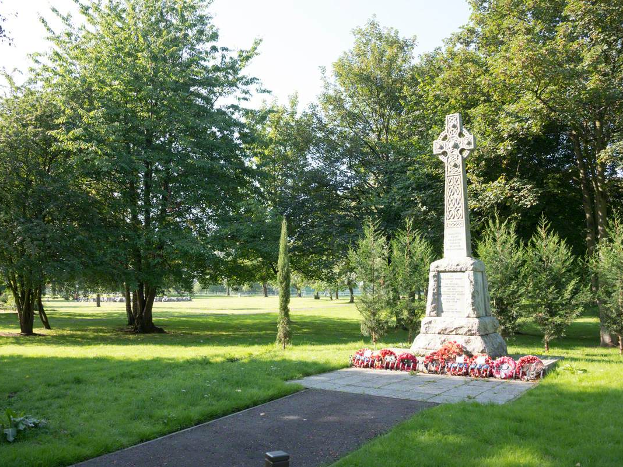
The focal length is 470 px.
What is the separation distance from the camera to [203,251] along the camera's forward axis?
1751 centimetres

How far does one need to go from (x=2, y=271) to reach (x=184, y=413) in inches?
531

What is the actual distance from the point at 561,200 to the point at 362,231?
8460 mm

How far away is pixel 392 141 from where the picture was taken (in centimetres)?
2532

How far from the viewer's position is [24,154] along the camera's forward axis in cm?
1767

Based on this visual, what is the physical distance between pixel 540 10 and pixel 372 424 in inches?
665

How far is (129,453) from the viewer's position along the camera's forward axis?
193 inches

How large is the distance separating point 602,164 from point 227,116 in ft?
47.2

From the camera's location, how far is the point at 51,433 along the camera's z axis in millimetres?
5337

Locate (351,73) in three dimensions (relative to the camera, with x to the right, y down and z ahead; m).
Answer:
(2.11, -8.52, 24.96)

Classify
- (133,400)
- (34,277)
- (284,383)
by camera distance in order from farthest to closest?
(34,277)
(284,383)
(133,400)

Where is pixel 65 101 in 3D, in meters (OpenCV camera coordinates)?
(-9.64, -5.17, 18.09)

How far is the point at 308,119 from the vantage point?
84.3ft

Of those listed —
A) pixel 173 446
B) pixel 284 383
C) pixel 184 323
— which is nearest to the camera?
pixel 173 446

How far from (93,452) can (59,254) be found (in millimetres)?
14195

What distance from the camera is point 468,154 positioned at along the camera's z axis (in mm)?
11869

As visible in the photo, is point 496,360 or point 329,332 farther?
point 329,332

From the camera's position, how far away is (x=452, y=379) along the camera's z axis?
9035mm

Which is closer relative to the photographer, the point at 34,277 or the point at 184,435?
the point at 184,435

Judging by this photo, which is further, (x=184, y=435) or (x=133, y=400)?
(x=133, y=400)

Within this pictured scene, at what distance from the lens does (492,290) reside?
13032mm

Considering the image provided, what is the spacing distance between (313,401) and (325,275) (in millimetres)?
17671

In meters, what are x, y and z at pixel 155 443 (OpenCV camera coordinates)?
(-1.75, 2.36, 5.21)
